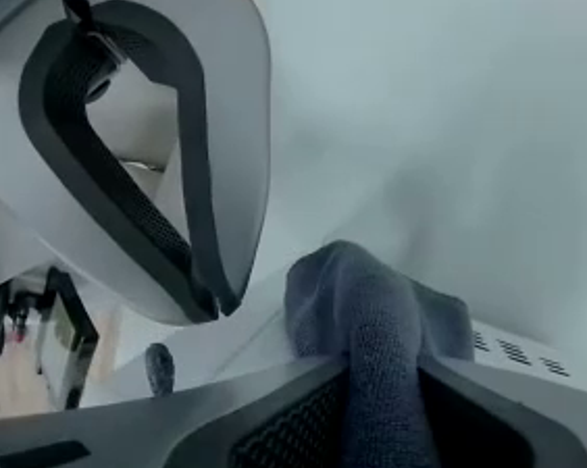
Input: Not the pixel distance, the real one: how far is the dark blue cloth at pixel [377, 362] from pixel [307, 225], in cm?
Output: 22.0 cm
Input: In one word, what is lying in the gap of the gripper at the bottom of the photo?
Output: Cloth
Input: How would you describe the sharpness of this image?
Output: Soft and slightly blurry
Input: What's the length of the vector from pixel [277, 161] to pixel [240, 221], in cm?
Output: 22.7 cm
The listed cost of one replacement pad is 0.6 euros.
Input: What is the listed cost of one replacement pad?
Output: 0.6 euros
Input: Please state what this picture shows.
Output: The picture shows a bluish-grey knitted fabric between the dark-lined parts of a gripper, with a pale, smooth surface behind it and part of a room visible at the left.
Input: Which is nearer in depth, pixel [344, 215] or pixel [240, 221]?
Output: pixel [240, 221]
